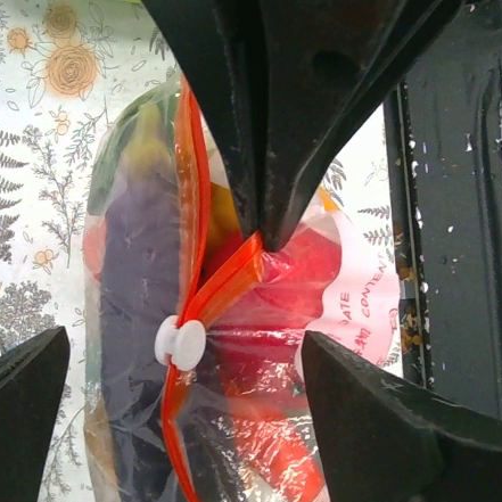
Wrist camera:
- By how much, and which way, is the bag at pixel (206,304) off to the side of the gripper?
- 0.7 cm right, approximately.
- What depth would a depth sensor at the camera report for the bag at pixel (206,304)?
- Roughly 14.9 cm.
